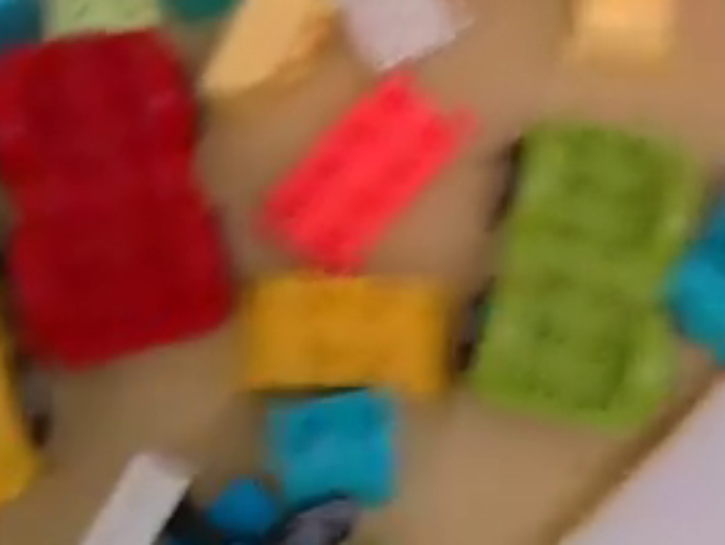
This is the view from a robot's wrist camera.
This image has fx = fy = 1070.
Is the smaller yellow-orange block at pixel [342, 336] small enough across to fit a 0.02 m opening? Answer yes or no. No.
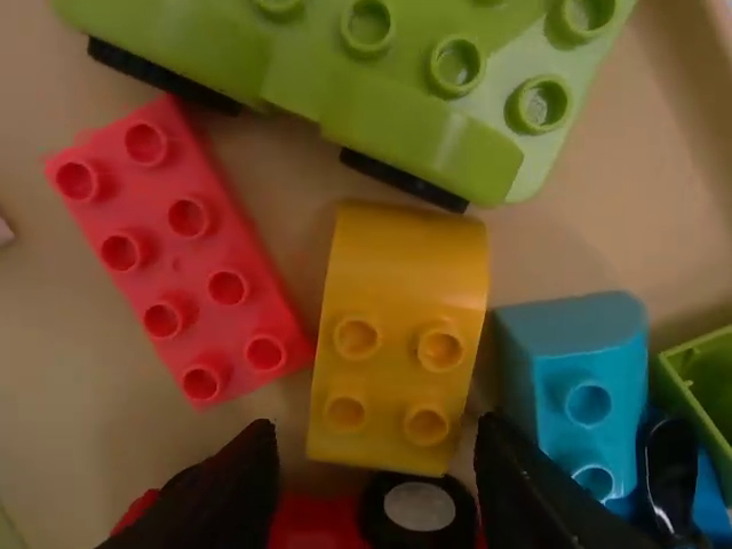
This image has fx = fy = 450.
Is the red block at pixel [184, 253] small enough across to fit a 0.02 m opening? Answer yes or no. No.
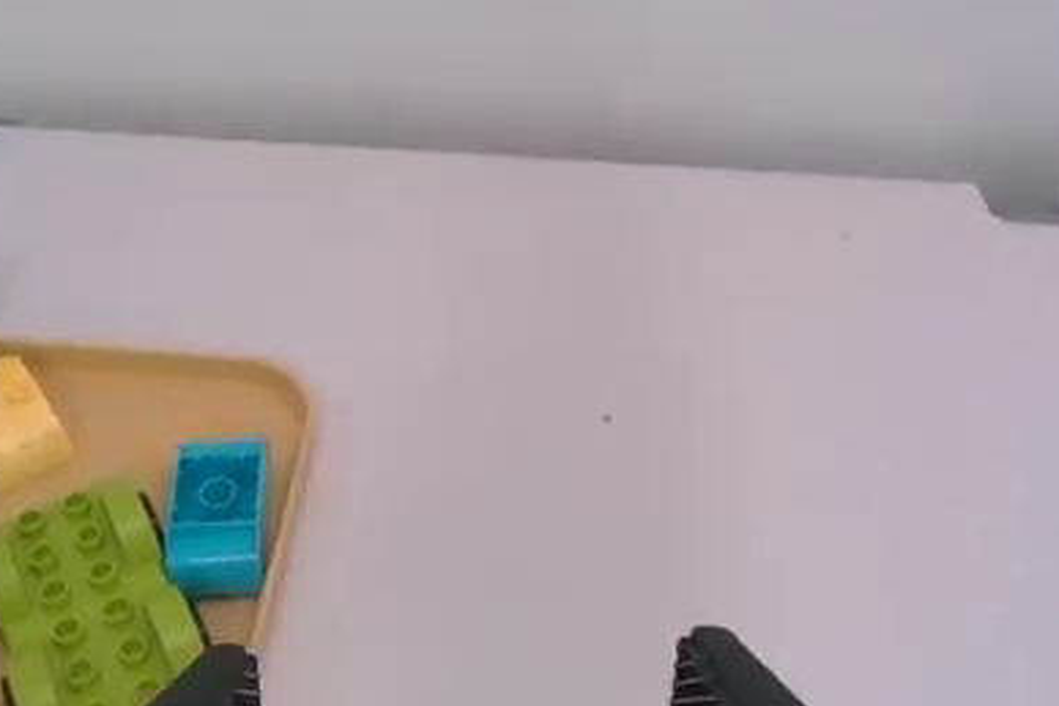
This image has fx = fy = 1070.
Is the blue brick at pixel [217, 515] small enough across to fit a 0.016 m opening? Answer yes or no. No.
